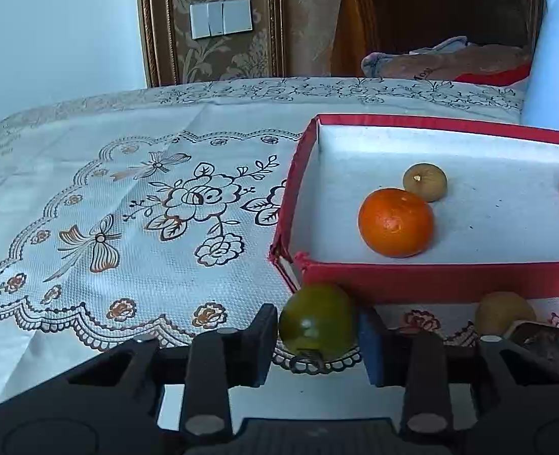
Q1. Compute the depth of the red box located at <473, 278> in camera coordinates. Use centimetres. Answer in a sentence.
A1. The red box located at <473, 278> has a depth from the camera of 16.4 centimetres.

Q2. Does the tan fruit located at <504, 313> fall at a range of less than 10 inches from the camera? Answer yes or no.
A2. yes

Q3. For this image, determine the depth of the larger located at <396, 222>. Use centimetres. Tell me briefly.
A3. The larger located at <396, 222> sits 19.8 centimetres from the camera.

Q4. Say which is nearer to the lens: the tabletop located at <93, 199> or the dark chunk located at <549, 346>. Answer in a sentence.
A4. For the tabletop located at <93, 199> versus the dark chunk located at <549, 346>, closer to the camera is the dark chunk.

